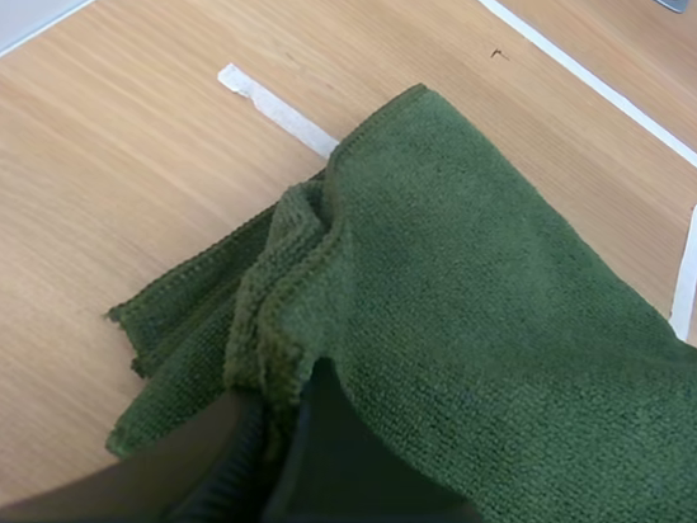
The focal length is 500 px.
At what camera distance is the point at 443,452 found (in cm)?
16.3

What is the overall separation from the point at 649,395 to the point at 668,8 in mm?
335

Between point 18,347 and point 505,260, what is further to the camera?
point 505,260

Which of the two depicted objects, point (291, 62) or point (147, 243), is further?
point (291, 62)

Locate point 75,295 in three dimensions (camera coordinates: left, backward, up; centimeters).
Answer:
(8.8, -15.8, -1.1)

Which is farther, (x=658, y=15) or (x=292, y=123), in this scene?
(x=658, y=15)

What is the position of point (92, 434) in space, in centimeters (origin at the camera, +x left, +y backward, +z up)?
(7.6, -14.5, -5.1)

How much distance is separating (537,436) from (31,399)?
16.3cm

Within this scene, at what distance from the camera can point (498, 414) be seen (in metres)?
0.173

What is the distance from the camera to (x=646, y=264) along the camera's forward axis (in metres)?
0.255

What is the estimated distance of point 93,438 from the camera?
0.145 m

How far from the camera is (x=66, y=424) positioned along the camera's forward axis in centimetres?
14.4

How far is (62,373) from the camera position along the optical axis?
5.84 inches

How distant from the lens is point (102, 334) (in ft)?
0.512

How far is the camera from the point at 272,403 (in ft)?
0.339

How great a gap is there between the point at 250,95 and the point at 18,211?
10.0 centimetres

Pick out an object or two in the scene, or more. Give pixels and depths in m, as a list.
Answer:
- white tape strip [274,109]: 0.212 m

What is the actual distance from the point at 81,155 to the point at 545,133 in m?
0.226
